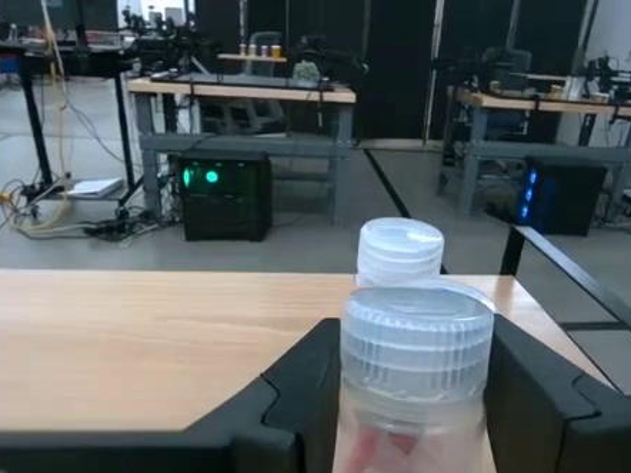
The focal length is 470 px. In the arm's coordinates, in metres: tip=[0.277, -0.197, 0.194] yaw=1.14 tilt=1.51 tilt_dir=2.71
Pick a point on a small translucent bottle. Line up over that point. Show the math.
Small translucent bottle: pixel (414, 329)
Where the gripper would land: (398, 341)
Offset right in the image ≈ 0.000 m
Offset up in the image ≈ -0.015 m (measured parallel to the ground, though from here the point appears above the landing spot)
Image right, in the arm's axes = (cos(yaw), sin(yaw)) = (cos(1.14), sin(1.14)) = (0.418, 0.909)
Image up, in the arm's axes = (-sin(yaw), cos(yaw)) = (-0.909, 0.418)
Move = offset right × image right + offset up × image up = 0.000 × (0.418, 0.909) + (-0.015) × (-0.909, 0.418) = (0.014, -0.006) m
Goal = tip + move = (0.277, -0.197) + (0.014, -0.006) = (0.291, -0.203) m
Distance to move = √(0.014² + (-0.006)²) = 0.015 m
Lined up already (within 0.02 m)? 0.015 < 0.02, so yes
